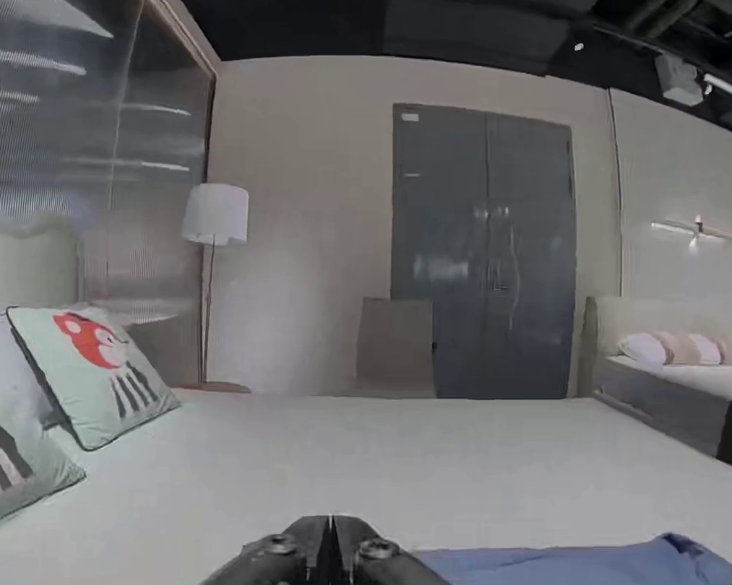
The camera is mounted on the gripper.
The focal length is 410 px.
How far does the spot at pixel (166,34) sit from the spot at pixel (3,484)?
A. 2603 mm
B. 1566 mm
A.
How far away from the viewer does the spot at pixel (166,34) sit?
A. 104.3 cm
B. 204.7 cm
B.
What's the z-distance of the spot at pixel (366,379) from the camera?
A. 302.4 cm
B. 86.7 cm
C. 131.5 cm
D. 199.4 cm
D.
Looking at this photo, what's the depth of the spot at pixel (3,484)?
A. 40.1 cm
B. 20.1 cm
A.
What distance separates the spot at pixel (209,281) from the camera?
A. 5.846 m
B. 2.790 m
B.
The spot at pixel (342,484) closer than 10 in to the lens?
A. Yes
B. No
B.
